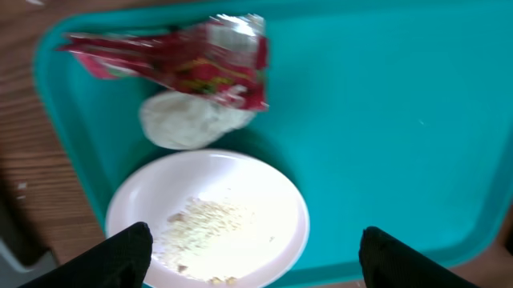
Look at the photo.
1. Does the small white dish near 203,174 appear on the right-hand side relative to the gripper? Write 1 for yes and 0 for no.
0
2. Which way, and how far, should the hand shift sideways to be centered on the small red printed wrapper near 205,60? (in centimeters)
left: 3.3
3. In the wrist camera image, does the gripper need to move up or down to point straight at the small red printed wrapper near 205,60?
up
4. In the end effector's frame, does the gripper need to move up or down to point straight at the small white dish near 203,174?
down
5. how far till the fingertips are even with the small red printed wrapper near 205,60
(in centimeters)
10.6
